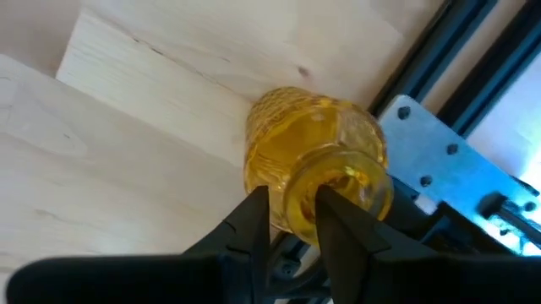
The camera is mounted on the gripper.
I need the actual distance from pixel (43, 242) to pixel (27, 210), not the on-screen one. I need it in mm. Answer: I get 30 mm.
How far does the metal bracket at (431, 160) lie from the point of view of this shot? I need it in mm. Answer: The metal bracket at (431, 160) sits about 198 mm away.
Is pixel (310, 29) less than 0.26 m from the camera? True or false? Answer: true
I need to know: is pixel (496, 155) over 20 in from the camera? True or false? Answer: false
